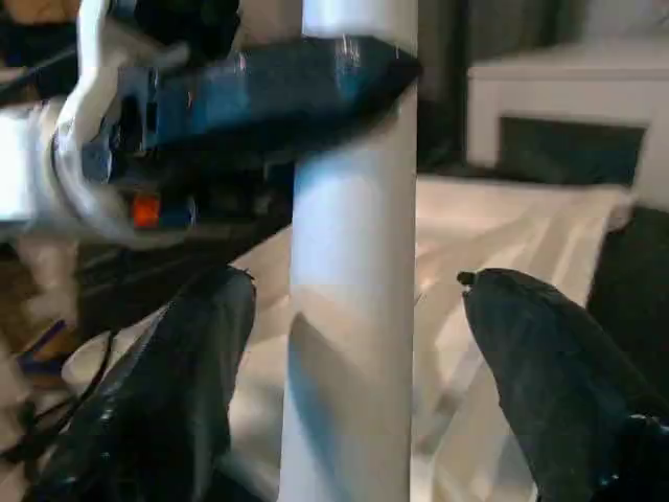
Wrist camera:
Report the depth difference of the spot at pixel (113, 293) with respect to the spot at pixel (197, 299). (Unit: meters) Use a full sentence.
Answer: The distance from the camera to the spot at pixel (113, 293) exceeds that to the spot at pixel (197, 299) by 0.432 m.
Is the spot at pixel (164, 293) less than 0.2 m away from where the picture was taken? Reply YES or NO.
Answer: NO
Of the spot at pixel (631, 382) and the spot at pixel (255, 372), which has the smaller depth? Use a full sentence.
Answer: In the depth comparison of the spot at pixel (631, 382) and the spot at pixel (255, 372), the closer one is the spot at pixel (631, 382).
